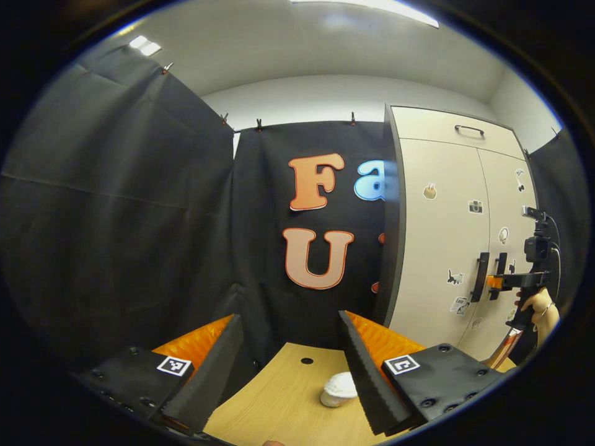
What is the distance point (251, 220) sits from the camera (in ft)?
3.436

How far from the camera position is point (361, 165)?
953mm

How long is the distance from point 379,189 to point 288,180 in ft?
1.574

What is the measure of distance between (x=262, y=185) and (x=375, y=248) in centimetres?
71.0

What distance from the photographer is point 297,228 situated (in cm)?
101.0

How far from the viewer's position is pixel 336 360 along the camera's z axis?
71.2 centimetres

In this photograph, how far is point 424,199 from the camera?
0.421 meters

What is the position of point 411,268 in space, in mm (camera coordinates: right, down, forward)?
(278, 124, 415)

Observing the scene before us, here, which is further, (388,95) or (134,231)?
(388,95)

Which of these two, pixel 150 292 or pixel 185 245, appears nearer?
pixel 150 292

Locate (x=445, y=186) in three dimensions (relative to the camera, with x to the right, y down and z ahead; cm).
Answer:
(38.5, -10.7, 40.0)

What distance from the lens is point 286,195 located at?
3.440ft

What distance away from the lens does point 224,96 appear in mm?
1856

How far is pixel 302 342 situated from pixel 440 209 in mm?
1024

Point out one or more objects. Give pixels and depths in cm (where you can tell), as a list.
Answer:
- counter (276,409)
- shoe cabinet (437,248): 39.5 cm
- white cup (339,389)

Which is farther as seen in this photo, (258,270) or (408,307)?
(258,270)

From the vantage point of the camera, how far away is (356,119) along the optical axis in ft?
3.382

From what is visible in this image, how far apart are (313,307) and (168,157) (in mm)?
1026
